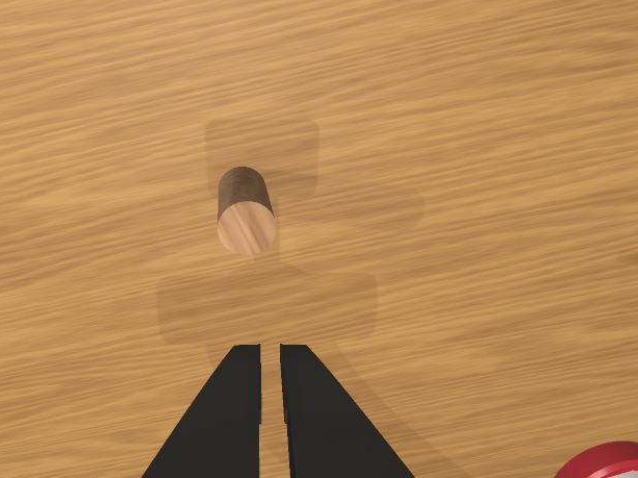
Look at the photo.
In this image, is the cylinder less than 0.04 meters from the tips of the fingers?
No.

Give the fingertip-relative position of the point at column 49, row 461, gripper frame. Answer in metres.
0.152 to the left, 0.198 down and 0.116 forward

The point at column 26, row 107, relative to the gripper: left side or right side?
left

